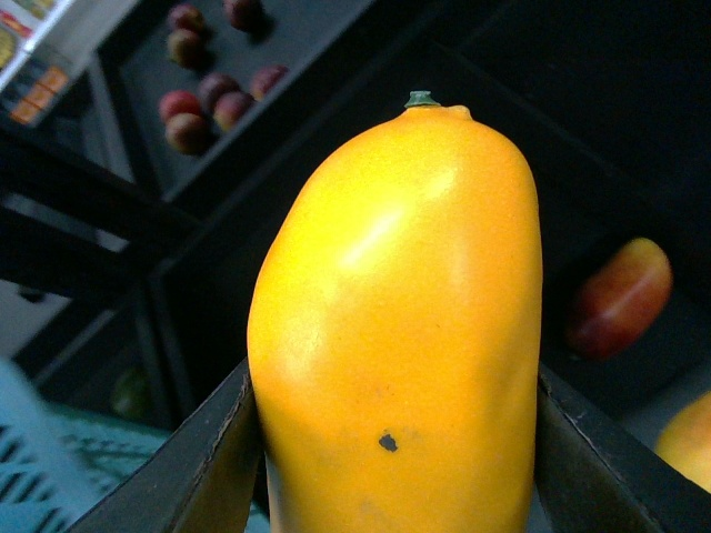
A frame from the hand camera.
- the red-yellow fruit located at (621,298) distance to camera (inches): 16
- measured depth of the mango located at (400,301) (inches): 3
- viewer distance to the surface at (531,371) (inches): 3
